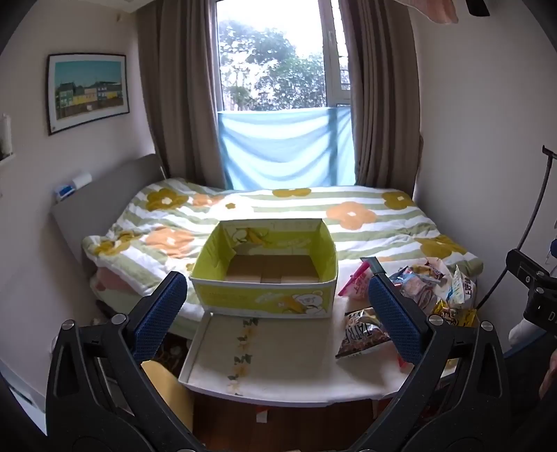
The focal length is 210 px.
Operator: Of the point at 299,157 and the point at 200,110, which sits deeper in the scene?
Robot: The point at 299,157
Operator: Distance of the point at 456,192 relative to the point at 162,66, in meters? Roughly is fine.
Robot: 2.1 m
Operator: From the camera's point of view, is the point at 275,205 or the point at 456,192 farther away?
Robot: The point at 275,205
